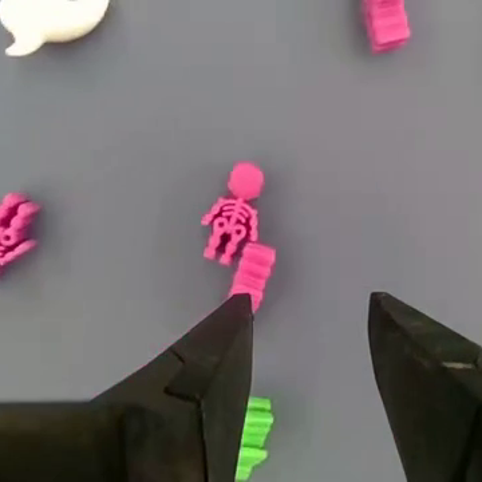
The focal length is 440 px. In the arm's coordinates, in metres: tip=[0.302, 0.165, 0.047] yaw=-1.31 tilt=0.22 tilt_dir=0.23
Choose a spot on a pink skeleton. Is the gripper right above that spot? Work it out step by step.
Pink skeleton: pixel (232, 220)
Where the gripper would land: (302, 272)
Offset right in the image ≈ -0.025 m
Offset up in the image ≈ 0.020 m
Image right, in the arm's axes = (cos(yaw), sin(yaw)) = (cos(-1.31), sin(-1.31)) = (0.258, -0.966)
Image up, in the arm's axes = (-sin(yaw), cos(yaw)) = (0.966, 0.258)
Move = offset right × image right + offset up × image up = -0.025 × (0.258, -0.966) + 0.020 × (0.966, 0.258) = (0.013, 0.029) m
Target = tip + move = (0.302, 0.165) + (0.013, 0.029) = (0.315, 0.194) m
Length of the move = √(0.013² + 0.029²) = 0.032 m
Lined up (within 0.02 m)? 0.032 ≥ 0.02, so no
